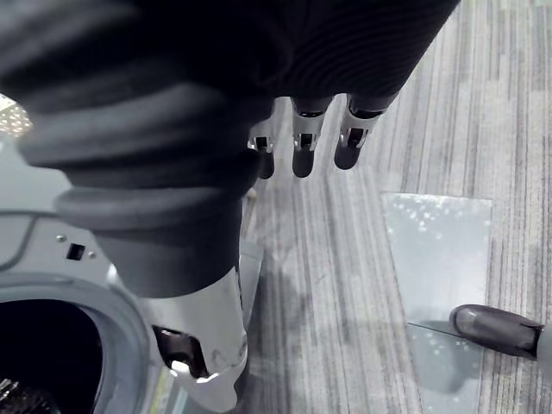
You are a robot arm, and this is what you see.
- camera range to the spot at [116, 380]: 355 millimeters
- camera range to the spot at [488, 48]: 604 millimeters
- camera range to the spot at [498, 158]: 532 millimeters
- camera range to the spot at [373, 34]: 54 millimeters
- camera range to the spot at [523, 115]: 539 millimeters
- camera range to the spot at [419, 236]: 542 millimeters
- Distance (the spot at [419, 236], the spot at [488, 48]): 488 millimeters
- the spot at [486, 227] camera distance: 504 millimeters
